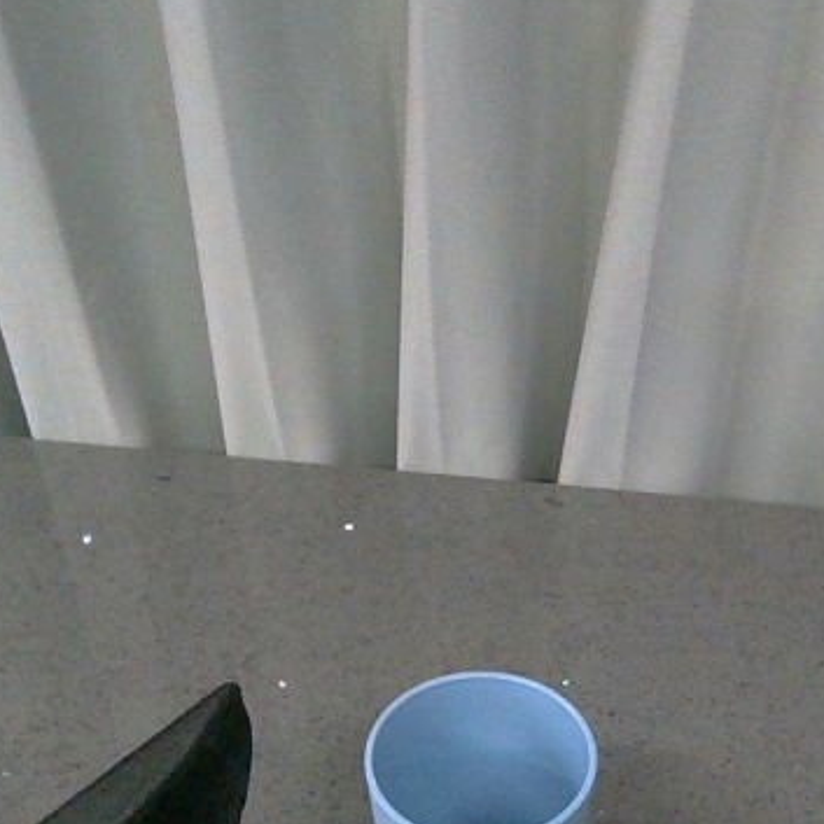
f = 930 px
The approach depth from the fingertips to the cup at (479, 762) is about 19.5 cm.
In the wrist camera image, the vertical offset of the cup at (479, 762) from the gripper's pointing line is 19.6 cm down.
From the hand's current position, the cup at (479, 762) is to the left.
